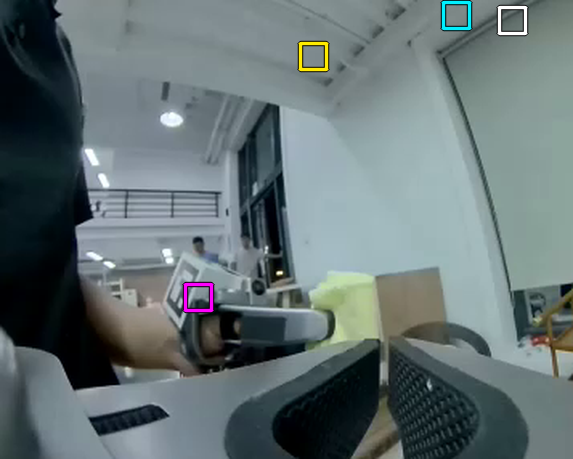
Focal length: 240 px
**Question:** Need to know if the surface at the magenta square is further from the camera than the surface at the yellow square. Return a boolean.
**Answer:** false

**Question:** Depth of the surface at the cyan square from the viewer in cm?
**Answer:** Roughly 103.9 cm from the viewpoint.

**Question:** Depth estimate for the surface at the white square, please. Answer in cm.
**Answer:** Its depth is about 80.3 cm.

